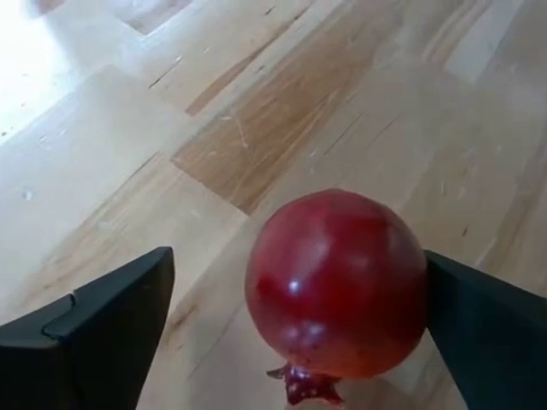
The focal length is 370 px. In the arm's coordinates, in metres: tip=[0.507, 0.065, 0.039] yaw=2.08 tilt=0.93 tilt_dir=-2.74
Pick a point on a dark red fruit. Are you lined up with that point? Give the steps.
Dark red fruit: at (336, 283)
Going straight down, the gripper lands at: (294, 272)
Offset right in the image ≈ 0.004 m
Offset up in the image ≈ -0.013 m
Image right, in the arm's axes = (cos(yaw), sin(yaw)) = (cos(2.08), sin(2.08)) = (-0.487, 0.873)
Image up, in the arm's axes = (-sin(yaw), cos(yaw)) = (-0.873, -0.487)
Move = offset right × image right + offset up × image up = 0.004 × (-0.487, 0.873) + (-0.013) × (-0.873, -0.487) = (0.009, 0.010) m
Target = tip + move = (0.507, 0.065) + (0.009, 0.010) = (0.516, 0.075) m
Length of the move = √(0.009² + 0.010²) = 0.013 m
Lined up (within 0.02 m)? 0.013 < 0.02, so yes
